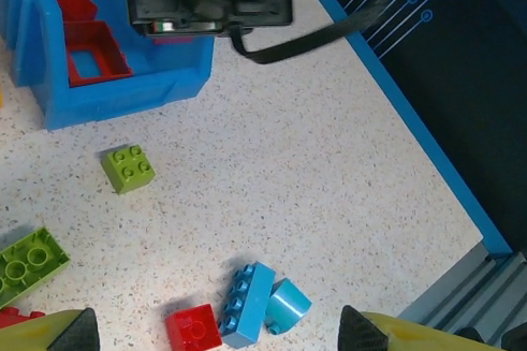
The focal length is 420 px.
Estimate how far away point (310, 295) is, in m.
0.396
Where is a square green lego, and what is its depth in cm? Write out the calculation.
Pixel: (129, 166)
Edge pixels: (118, 148), (137, 188)
Apparent size = sqrt((137 - 118)**2 + (188 - 148)**2) = 44 px
Physical size ~ 3.7 cm
Depth = focal length * physical size / apparent size = 420 * 3.7 / 44 = 35.3 cm
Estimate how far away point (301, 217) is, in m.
0.437
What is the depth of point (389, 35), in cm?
68.1
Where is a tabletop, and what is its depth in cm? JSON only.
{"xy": [321, 169], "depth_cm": 48.8}
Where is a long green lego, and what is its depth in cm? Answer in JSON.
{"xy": [12, 272], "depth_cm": 27.4}
